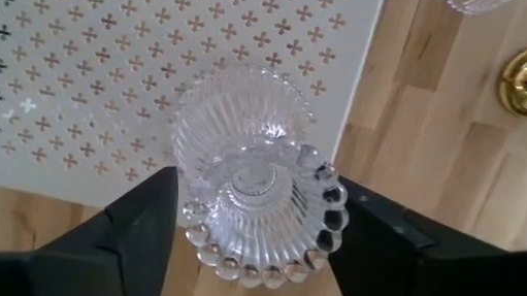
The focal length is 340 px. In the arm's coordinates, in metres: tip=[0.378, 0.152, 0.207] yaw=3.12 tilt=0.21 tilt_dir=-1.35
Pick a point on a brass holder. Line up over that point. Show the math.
Brass holder: at (519, 81)
Spot straight below the gripper: (250, 179)
Error right in the image: about 0.262 m
Error up in the image: about 0.026 m
Image right, in the arm's axes = (cos(yaw), sin(yaw)) = (cos(3.12), sin(3.12)) = (-1.000, 0.022)
Image up, in the arm's axes = (-sin(yaw), cos(yaw)) = (-0.022, -1.000)
Move = error right * image right + error up * image up = 0.262 * (-1.000, 0.022) + 0.026 * (-0.022, -1.000) = (-0.263, -0.020) m
New position = tip + move = (0.378, 0.152) + (-0.263, -0.020) = (0.115, 0.132) m
Length of the move = sqrt((-0.263)^2 + (-0.020)^2) = 0.264 m
Lined up before the move (within 0.02 m)? 0.264 >= 0.02, so no
